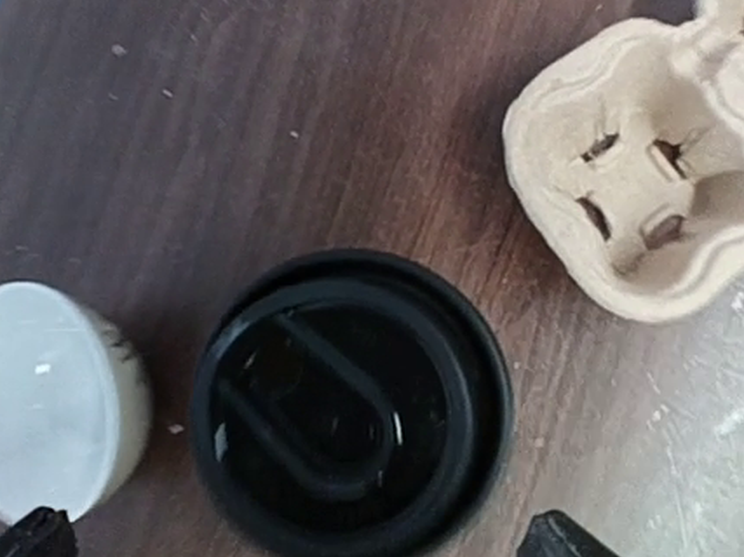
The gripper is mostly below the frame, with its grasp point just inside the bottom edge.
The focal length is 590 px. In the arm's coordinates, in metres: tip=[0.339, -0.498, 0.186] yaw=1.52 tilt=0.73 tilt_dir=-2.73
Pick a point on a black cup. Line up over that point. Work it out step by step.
Black cup: at (352, 399)
Where the gripper would land: (365, 501)
Offset right in the picture ≈ -0.003 m
Offset up in the picture ≈ 0.026 m
Picture right, in the arm's axes = (cos(yaw), sin(yaw)) = (cos(1.52), sin(1.52)) = (0.051, 0.999)
Picture up, in the arm's axes = (-sin(yaw), cos(yaw)) = (-0.999, 0.051)
Move = offset right · picture right + offset up · picture up = -0.003 · (0.051, 0.999) + 0.026 · (-0.999, 0.051) = (-0.026, -0.002) m
Target = tip + move = (0.339, -0.498) + (-0.026, -0.002) = (0.313, -0.500) m
Distance to move = √((-0.026)² + (-0.002)²) = 0.026 m
Lined up to begin with (within 0.02 m)? 0.026 ≥ 0.02, so no
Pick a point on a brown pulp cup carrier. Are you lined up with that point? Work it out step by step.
Brown pulp cup carrier: at (657, 143)
Where the gripper would land: (365, 501)
Offset right in the picture ≈ 0.107 m
Offset up in the picture ≈ 0.125 m
Picture right, in the arm's axes = (cos(yaw), sin(yaw)) = (cos(1.52), sin(1.52)) = (0.051, 0.999)
Picture up, in the arm's axes = (-sin(yaw), cos(yaw)) = (-0.999, 0.051)
Move = offset right · picture right + offset up · picture up = 0.107 · (0.051, 0.999) + 0.125 · (-0.999, 0.051) = (-0.119, 0.113) m
Target = tip + move = (0.339, -0.498) + (-0.119, 0.113) = (0.220, -0.385) m
Distance to move = √((-0.119)² + 0.113²) = 0.164 m
Lined up (within 0.02 m)? 0.164 ≥ 0.02, so no
